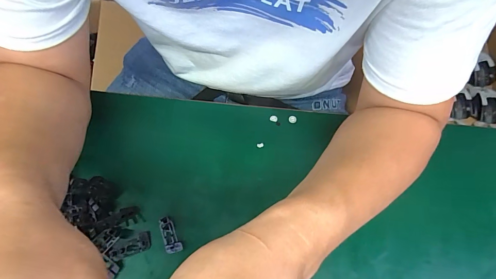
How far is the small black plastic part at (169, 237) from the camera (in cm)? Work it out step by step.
Edge pixels: (165, 216), (175, 253)
Physical size ~ 4.4 cm
Apparent size = sqrt((175 - 165)**2 + (253 - 216)**2) = 38 px
Focal length ~ 290 px
Depth = focal length * physical size / apparent size = 290 * 4.4 / 38 = 33.6 cm
